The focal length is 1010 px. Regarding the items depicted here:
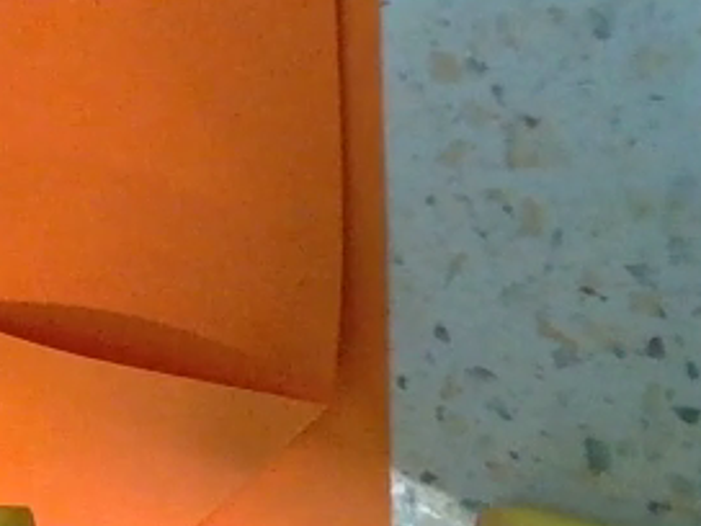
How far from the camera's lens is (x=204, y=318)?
10.9 centimetres

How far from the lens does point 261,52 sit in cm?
9.7

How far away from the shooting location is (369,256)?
9.7 centimetres

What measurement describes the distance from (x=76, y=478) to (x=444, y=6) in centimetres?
7.5

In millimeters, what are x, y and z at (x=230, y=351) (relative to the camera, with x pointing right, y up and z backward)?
(-13, -9, -108)

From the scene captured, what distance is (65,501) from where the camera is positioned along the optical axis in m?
0.127

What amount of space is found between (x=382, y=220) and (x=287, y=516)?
1.38 inches

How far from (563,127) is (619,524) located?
34 mm

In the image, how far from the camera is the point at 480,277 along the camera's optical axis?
0.091m

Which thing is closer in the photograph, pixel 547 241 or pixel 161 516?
pixel 547 241

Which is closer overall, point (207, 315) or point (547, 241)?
point (547, 241)

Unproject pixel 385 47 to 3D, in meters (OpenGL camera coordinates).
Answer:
(0.003, 0.019, -0.090)

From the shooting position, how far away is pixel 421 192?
9.2 centimetres

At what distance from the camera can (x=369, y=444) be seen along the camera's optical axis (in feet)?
0.333

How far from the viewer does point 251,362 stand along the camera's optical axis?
106 millimetres

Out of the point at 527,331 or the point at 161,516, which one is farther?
the point at 161,516

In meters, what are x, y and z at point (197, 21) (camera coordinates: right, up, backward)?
(-0.016, 0.024, -0.100)

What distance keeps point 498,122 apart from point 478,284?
1.5 cm

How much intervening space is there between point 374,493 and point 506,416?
0.017 m

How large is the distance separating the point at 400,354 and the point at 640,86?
3.3 cm

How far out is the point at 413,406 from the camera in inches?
3.86
